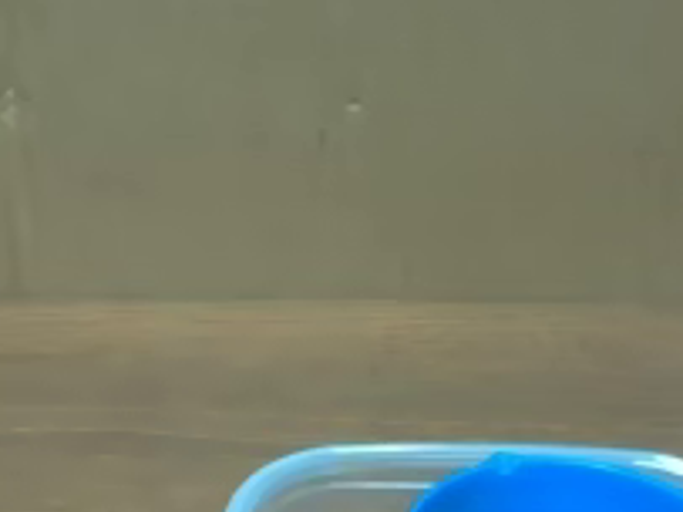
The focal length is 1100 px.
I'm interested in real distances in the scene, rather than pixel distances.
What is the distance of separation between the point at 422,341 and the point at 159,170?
0.569ft

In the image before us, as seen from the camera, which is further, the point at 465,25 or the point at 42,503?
the point at 465,25

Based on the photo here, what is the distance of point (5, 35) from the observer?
1.922ft

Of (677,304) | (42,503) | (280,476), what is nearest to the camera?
(280,476)

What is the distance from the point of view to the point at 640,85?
60.4 cm

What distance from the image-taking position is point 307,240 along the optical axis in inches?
24.79

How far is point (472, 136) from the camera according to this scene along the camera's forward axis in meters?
0.61

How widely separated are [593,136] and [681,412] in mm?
160

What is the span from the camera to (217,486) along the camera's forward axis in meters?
0.46

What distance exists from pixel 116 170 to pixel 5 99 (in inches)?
2.91

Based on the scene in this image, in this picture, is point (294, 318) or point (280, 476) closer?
point (280, 476)

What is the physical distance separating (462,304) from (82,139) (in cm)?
23.5

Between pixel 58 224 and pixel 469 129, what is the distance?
0.773 feet

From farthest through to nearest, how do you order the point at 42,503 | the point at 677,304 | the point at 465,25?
the point at 677,304 > the point at 465,25 > the point at 42,503

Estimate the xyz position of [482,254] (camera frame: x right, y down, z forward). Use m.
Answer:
(0.075, 0.000, 0.634)

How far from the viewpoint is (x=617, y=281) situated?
64.1 centimetres

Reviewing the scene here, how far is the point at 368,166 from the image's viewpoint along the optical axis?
2.020 feet

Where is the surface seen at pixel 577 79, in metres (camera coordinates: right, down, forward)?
(0.118, -0.091, 0.602)

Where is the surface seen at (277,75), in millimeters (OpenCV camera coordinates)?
(-37, -97, 598)

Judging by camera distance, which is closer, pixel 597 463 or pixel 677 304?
pixel 597 463

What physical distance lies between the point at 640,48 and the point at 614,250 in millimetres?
109

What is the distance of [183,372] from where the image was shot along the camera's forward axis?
21.90 inches

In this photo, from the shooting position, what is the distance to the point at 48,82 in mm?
595
